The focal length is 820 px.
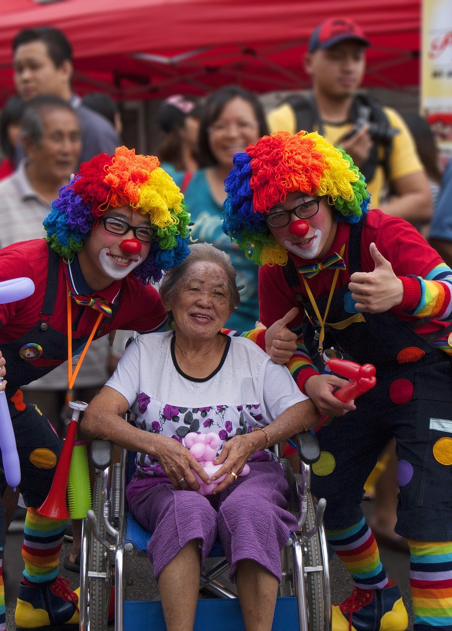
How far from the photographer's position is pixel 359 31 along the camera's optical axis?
439cm

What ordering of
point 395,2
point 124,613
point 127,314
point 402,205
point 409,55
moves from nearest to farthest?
point 124,613
point 127,314
point 402,205
point 395,2
point 409,55

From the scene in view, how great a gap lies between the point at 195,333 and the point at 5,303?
71cm

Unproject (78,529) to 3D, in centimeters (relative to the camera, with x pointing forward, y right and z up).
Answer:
(330, -59, -86)

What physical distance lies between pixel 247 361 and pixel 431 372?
0.65m

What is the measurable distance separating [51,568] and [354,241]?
5.61ft

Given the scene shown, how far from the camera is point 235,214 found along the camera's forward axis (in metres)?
2.73

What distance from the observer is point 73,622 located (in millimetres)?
3248

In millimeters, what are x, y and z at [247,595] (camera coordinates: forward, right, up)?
(2410, 63, -826)

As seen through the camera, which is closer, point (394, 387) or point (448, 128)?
point (394, 387)

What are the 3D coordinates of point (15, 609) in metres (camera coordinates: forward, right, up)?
(3.29, -0.85, -1.18)

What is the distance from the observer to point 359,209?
8.65ft

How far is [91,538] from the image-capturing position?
2639 mm

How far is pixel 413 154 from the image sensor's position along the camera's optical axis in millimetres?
4184

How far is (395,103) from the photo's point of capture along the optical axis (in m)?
10.9

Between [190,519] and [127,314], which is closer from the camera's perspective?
[190,519]

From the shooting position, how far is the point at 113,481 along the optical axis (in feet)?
9.50

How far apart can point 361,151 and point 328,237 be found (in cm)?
144

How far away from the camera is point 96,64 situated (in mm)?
8734

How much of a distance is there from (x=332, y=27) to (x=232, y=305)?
6.97ft

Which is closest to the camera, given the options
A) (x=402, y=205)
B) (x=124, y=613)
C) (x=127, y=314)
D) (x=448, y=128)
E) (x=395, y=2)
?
(x=124, y=613)

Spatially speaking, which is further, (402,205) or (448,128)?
(448,128)

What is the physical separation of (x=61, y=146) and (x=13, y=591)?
2.14 m
